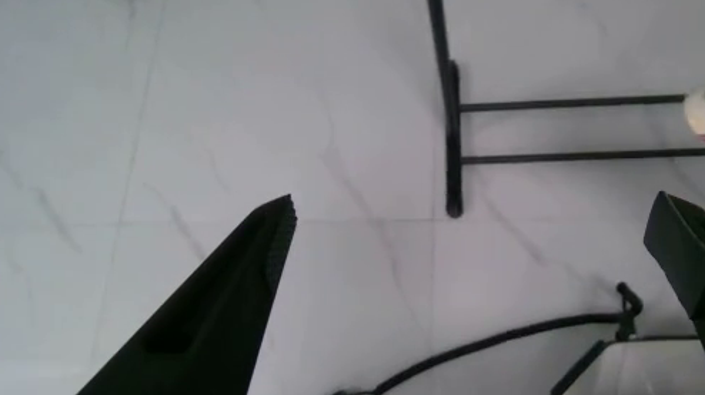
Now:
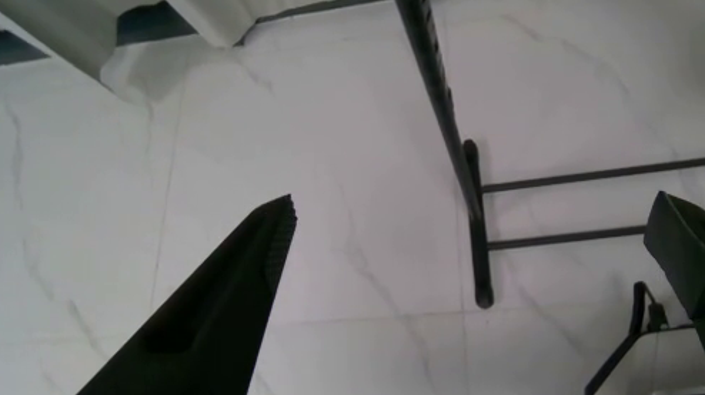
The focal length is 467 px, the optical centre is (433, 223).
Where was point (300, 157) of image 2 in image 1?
[285, 66]
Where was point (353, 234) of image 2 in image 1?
[332, 142]
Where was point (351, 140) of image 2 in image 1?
[337, 53]
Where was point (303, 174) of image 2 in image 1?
[286, 82]
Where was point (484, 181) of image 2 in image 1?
[463, 101]
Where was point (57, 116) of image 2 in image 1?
[30, 4]
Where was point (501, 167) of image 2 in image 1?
[481, 88]
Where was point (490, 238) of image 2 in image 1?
[464, 153]
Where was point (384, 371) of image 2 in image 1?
[353, 270]
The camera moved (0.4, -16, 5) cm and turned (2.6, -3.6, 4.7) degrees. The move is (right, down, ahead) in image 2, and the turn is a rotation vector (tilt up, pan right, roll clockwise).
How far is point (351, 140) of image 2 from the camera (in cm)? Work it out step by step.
In image 1: (337, 53)
Lens distortion: small
Corrected for the turn = (337, 53) rotated by (-2.6, 3.6, -4.7) degrees = (356, 85)
Shift in y = 85 - 140 = -55 px
Pixels from centre = 85 - 223 = -138 px
Depth = (focal length * move down - pixels from centre * move ahead) / shift = (467 * (-16) - (-138) * 5) / (-55) = (-7472 - (-690)) / (-55) = -6782 / (-55) = 123.3 cm
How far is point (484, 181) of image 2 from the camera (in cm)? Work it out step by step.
In image 1: (463, 101)
Lens distortion: small
Corrected for the turn = (463, 101) rotated by (-2.6, 3.6, -4.7) degrees = (483, 120)
Shift in y = 120 - 181 = -61 px
Pixels from centre = 120 - 223 = -103 px
Depth = (focal length * move down - pixels from centre * move ahead) / shift = (467 * (-16) - (-103) * 5) / (-61) = (-7472 - (-515)) / (-61) = -6957 / (-61) = 114.0 cm
